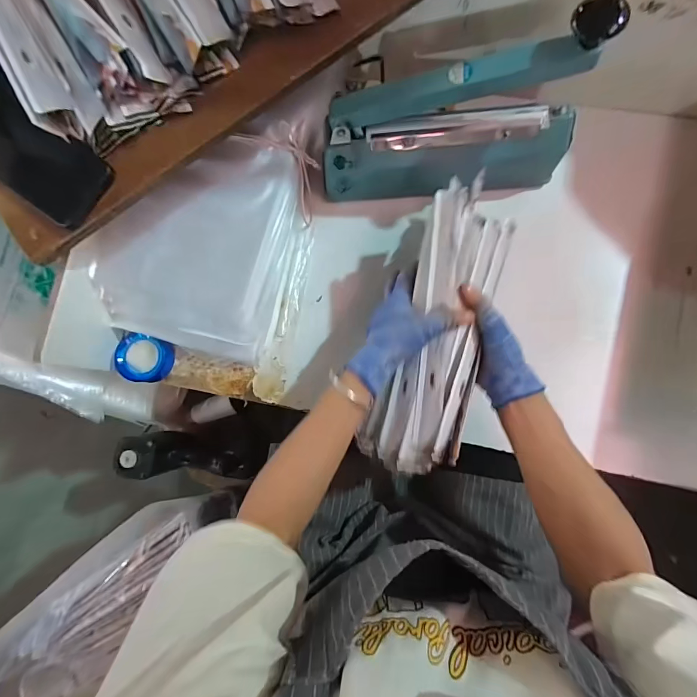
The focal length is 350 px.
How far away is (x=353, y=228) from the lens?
1.673ft

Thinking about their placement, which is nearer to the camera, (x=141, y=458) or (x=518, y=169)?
(x=518, y=169)

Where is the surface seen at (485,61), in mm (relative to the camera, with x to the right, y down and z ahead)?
(140, -294, 372)

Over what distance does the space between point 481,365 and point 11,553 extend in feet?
4.517

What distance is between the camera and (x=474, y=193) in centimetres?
42.5

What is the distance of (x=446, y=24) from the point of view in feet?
1.516

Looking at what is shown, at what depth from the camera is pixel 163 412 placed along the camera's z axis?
0.655m

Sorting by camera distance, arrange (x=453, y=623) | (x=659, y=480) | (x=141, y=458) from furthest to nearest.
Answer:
(x=141, y=458), (x=659, y=480), (x=453, y=623)

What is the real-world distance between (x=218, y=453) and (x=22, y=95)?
0.583 meters

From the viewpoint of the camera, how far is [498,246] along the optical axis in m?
0.395

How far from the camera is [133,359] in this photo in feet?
1.542

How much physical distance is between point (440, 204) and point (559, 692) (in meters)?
0.384

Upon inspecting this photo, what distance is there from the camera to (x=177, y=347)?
48.8 cm

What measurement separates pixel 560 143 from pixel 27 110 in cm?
56.3

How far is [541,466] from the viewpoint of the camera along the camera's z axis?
339 millimetres

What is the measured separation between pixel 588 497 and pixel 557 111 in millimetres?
431

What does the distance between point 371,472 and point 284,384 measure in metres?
0.180

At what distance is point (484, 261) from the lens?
38.4 centimetres

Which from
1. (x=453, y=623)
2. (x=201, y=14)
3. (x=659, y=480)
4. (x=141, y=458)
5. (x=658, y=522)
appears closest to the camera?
(x=453, y=623)

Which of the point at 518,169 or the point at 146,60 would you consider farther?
the point at 518,169

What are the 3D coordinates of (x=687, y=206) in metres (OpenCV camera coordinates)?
(0.458, -0.192, 0.486)

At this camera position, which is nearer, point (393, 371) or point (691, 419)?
point (393, 371)

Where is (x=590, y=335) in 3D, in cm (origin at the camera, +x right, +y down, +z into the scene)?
(32.3, -1.7, 47.4)
